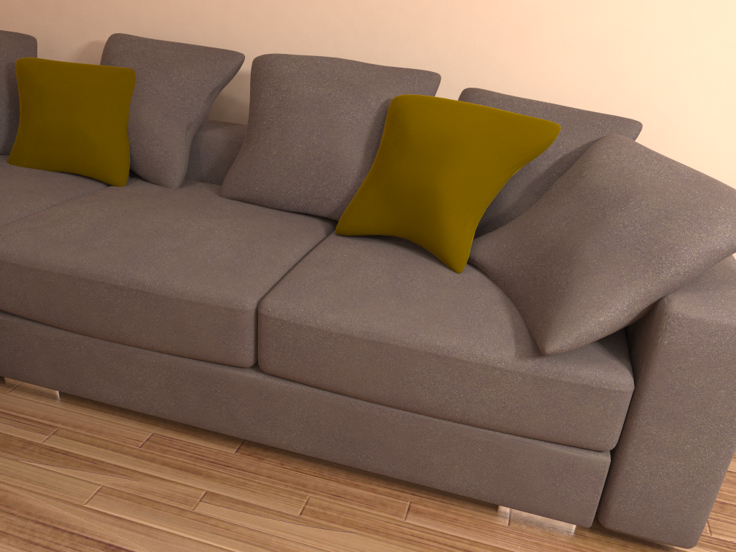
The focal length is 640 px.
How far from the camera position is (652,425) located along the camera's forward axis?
160cm

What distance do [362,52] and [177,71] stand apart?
0.81m

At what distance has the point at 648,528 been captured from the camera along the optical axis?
1715mm

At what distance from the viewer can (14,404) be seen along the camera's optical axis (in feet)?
7.04

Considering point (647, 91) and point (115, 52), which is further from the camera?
point (115, 52)

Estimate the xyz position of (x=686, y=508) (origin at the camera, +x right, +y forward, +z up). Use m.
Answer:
(0.83, 1.66, -0.61)

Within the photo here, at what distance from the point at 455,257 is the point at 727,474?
1.17m

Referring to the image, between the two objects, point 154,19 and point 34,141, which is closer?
point 34,141

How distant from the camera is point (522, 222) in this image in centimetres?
195

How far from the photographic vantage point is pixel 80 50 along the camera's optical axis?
3256mm

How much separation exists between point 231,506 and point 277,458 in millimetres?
234

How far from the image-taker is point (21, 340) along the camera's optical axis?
6.87 feet

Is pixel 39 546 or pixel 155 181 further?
pixel 155 181

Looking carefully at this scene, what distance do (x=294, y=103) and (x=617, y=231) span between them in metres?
1.30

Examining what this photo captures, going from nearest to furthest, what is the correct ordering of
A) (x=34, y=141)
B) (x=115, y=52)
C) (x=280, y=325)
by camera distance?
(x=280, y=325) < (x=34, y=141) < (x=115, y=52)

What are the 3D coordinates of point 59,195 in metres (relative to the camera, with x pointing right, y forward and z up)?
(-1.18, 2.44, 0.31)

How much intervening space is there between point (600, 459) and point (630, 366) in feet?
0.85

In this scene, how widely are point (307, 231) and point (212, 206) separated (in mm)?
400

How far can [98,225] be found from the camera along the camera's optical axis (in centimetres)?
213

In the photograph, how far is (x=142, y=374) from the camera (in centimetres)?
200

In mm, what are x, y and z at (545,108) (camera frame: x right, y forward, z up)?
(623, 2241, 590)

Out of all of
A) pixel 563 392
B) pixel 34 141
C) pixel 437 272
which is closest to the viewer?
pixel 563 392

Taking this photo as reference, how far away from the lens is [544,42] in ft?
8.71
